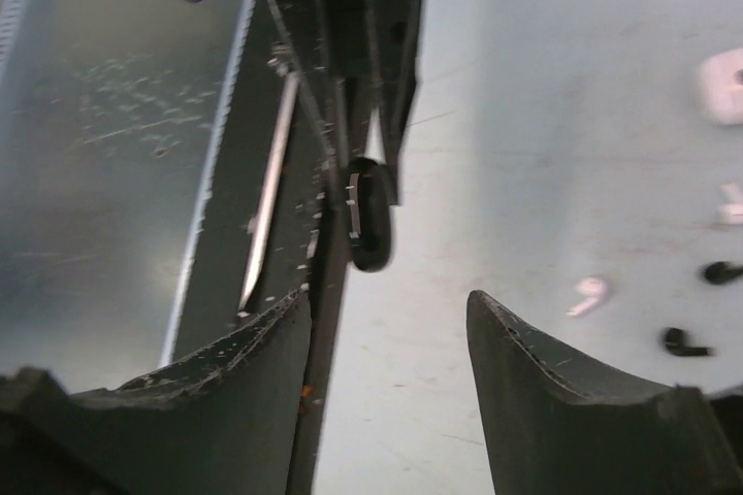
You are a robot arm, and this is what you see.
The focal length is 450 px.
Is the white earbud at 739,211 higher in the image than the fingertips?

yes

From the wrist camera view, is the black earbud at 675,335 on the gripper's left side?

no

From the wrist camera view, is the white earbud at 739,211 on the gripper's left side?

no

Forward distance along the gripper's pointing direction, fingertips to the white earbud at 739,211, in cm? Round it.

12

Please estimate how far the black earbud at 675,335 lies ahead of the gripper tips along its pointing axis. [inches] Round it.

2

